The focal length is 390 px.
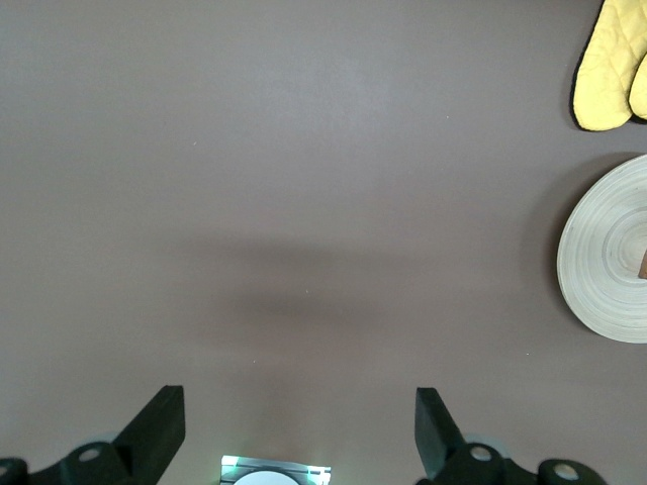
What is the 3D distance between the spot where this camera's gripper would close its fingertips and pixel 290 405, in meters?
0.556

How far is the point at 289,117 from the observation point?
1.864 ft

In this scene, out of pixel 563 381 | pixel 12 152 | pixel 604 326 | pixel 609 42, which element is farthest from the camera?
pixel 563 381

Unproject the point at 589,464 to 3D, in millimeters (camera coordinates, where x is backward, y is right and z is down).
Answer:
(-708, 479, 396)

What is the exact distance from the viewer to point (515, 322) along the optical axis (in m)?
0.645

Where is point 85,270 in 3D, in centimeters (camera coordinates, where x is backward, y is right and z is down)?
(-61.8, -38.4, 3.7)

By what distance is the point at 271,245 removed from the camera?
0.610 metres

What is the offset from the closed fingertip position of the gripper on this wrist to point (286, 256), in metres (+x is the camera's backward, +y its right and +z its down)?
(-0.450, -0.052, -0.048)

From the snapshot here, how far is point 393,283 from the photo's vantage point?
627mm

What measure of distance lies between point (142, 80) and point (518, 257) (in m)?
0.626

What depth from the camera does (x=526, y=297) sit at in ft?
2.084

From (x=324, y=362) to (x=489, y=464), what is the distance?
0.577m

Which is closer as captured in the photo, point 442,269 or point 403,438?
point 442,269

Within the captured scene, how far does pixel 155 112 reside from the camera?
1.855ft

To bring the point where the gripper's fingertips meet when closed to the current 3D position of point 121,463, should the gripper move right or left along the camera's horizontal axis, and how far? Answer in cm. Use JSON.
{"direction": "left", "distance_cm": 4.4}

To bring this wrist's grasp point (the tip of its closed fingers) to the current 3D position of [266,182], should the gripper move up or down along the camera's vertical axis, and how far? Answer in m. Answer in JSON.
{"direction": "up", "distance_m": 0.159}

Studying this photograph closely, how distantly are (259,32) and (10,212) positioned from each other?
0.466m

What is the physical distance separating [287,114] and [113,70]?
0.833 ft

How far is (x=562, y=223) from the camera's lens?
0.609m

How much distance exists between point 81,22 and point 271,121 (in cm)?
29.1

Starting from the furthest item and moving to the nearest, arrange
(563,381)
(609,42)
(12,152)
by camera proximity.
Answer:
1. (563,381)
2. (12,152)
3. (609,42)

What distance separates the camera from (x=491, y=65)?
555mm

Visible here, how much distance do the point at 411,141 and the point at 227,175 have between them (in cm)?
27.8

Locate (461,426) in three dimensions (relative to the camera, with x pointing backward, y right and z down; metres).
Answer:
(-0.689, 0.239, 0.319)

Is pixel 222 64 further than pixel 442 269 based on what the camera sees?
No

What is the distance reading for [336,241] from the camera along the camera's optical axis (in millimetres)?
610
